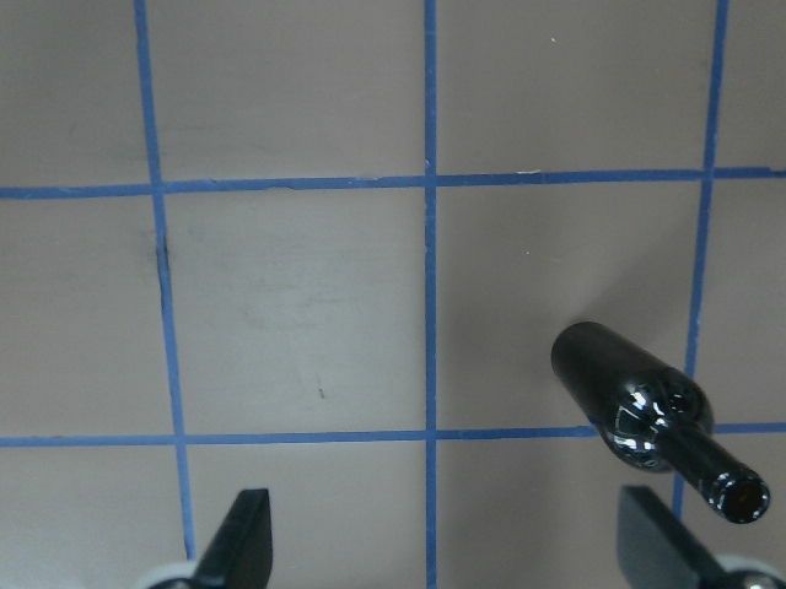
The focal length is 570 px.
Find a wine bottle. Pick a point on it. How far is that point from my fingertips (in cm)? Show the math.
Where the fingertips would meet: at (440, 500), depth ≈ 16.0 cm
Wine bottle: at (651, 414), depth ≈ 35.9 cm
Ahead = object depth − fingertip depth = 35.9 − 16.0 = 19.9 cm
Right of the fingertips ≈ 14.8 cm
Down from the fingertips ≈ 1.8 cm
Distance = √(ahead² + right² + down²) = √(19.9² + 14.8² + 1.8²) = 24.9 cm
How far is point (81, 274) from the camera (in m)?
0.514
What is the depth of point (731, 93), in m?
0.481
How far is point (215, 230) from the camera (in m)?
0.506
